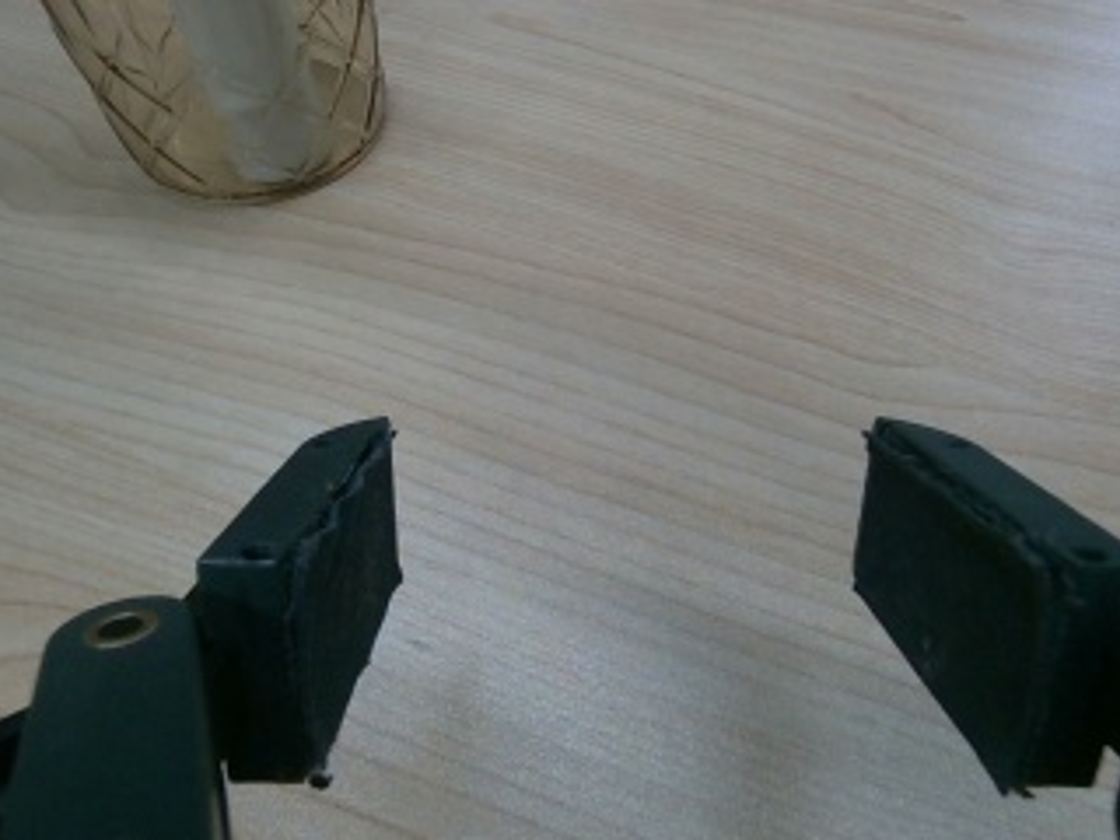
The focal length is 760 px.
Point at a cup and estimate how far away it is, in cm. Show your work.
Position in the image: (236, 82)
Edge pixels: (99, 101), (383, 101)
Size in pixels = 383 - 99 = 284 px
Actual size ≈ 6.7 cm
Depth = focal length · actual size / size in pixels = 760 · 6.7 / 284 = 17.9 cm
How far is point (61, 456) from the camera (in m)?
0.153
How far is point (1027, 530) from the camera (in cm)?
6.9
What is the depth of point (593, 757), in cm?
12.1
